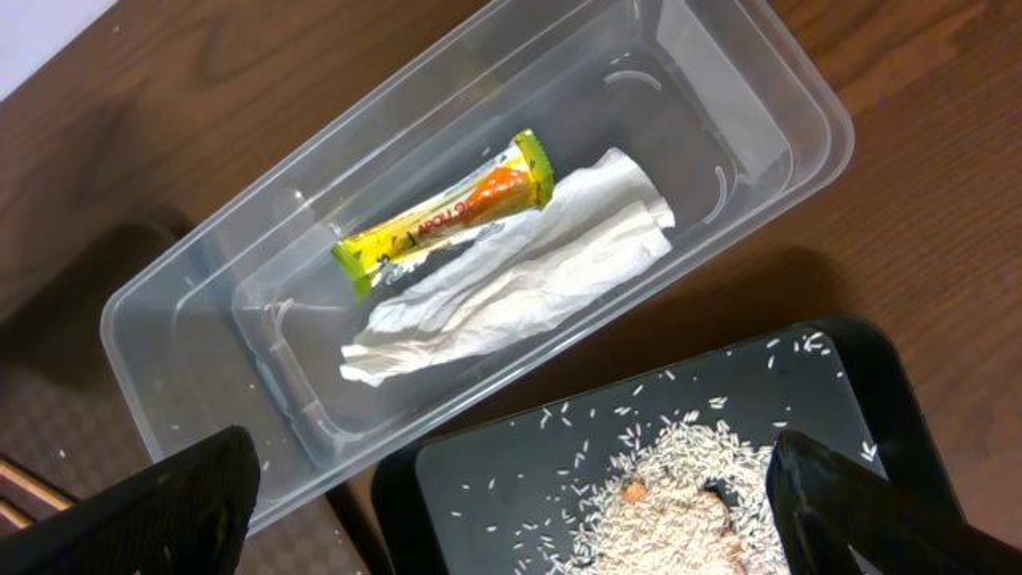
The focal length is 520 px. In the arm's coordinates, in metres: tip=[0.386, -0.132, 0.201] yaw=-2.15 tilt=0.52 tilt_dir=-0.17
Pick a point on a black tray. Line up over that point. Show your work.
Black tray: at (839, 392)
Going straight down, the gripper lands at: (588, 361)
Offset right in the image: about 0.130 m
Offset up in the image: about -0.012 m
Image right, in the arm's axes = (cos(yaw), sin(yaw)) = (cos(-2.15), sin(-2.15)) = (-0.547, -0.837)
Image up, in the arm's axes = (-sin(yaw), cos(yaw)) = (0.837, -0.547)
Move = offset right * image right + offset up * image up = 0.130 * (-0.547, -0.837) + (-0.012) * (0.837, -0.547) = (-0.081, -0.102) m
New position = tip + move = (0.386, -0.132) + (-0.081, -0.102) = (0.305, -0.234) m
Distance to move = sqrt((-0.081)^2 + (-0.102)^2) = 0.130 m
Lined up before moving (within 0.02 m)? 0.130 >= 0.02, so no
